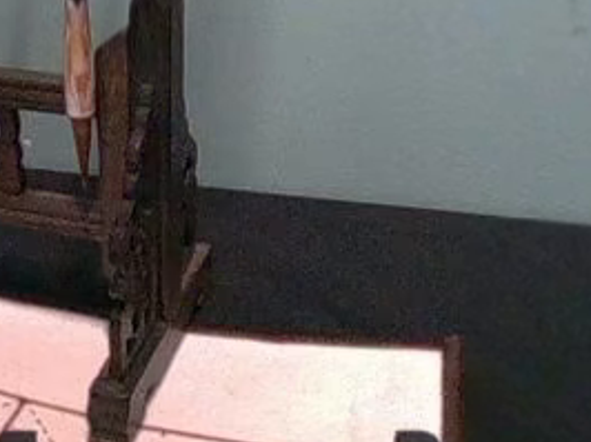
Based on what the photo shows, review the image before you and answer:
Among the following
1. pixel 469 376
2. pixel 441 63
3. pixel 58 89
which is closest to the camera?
pixel 58 89

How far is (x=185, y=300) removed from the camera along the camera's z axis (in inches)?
12.77

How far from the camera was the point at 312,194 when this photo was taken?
1.406 ft

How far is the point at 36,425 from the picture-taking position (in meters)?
0.284

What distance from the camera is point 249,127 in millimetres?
417

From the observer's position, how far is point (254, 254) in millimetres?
382

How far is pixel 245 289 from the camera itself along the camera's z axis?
1.174ft

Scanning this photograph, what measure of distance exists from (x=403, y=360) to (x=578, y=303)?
0.086 meters

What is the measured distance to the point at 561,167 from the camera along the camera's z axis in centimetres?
41.1

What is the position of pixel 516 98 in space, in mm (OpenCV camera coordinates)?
(96, -54, 398)

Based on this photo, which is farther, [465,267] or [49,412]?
[465,267]

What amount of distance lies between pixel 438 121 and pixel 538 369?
0.127 m

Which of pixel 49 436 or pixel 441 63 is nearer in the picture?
pixel 49 436

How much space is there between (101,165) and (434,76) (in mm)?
176

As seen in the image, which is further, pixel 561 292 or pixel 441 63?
pixel 441 63

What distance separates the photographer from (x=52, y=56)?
1.361ft

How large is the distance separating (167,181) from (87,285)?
93mm

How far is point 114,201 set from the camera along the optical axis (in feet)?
0.923

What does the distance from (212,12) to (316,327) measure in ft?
0.501

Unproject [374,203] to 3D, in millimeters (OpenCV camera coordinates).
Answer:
(36, -9, 428)

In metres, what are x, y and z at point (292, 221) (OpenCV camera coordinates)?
(-0.002, 0.000, 0.409)

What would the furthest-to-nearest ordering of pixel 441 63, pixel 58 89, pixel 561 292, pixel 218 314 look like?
pixel 441 63 > pixel 561 292 > pixel 218 314 > pixel 58 89

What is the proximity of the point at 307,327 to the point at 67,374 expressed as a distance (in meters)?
0.092
